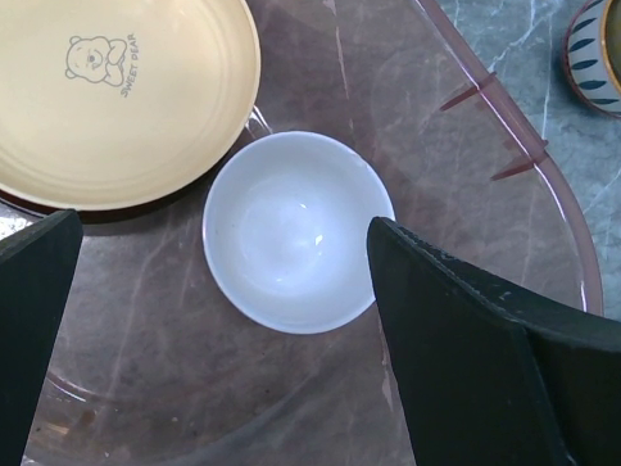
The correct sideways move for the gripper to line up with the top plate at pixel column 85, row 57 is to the left.
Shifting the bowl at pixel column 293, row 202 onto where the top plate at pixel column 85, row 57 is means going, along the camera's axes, 132 mm left, 92 mm up and 12 mm back.
